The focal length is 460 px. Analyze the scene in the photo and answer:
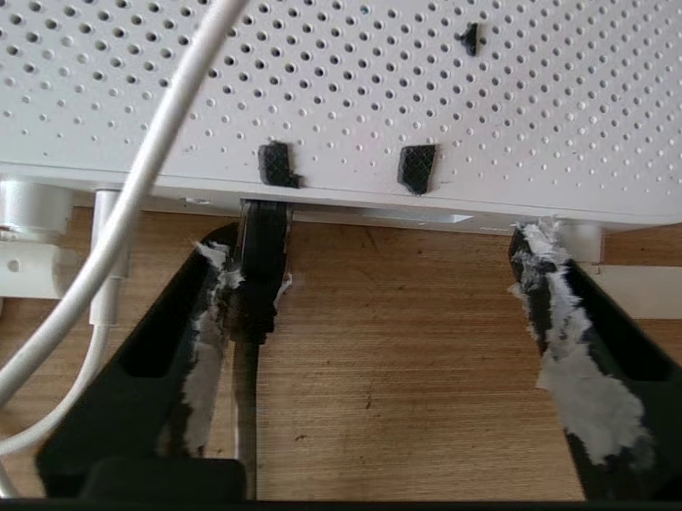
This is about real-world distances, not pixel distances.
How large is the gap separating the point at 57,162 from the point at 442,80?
0.089m

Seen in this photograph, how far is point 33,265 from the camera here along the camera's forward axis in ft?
0.337

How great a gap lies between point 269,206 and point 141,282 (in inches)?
2.09

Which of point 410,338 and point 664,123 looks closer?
point 664,123

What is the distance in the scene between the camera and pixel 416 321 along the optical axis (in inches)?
5.81

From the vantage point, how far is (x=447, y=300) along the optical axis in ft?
0.493

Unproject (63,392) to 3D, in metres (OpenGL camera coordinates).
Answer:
(-0.078, -0.039, -0.128)

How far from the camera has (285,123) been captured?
0.349 ft

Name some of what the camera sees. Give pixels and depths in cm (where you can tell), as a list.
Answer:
- ethernet cable (260, 283)
- router (337, 93): 10.7 cm

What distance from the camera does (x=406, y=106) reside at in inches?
4.29

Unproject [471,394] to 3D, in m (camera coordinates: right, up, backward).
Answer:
(0.042, -0.045, -0.149)

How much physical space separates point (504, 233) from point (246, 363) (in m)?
0.092

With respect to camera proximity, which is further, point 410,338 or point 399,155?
point 410,338

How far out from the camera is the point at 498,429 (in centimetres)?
15.0

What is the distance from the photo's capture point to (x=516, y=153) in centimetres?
11.3

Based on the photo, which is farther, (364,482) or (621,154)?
(364,482)

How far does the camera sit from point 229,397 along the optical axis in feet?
0.447

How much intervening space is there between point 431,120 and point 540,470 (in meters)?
0.121
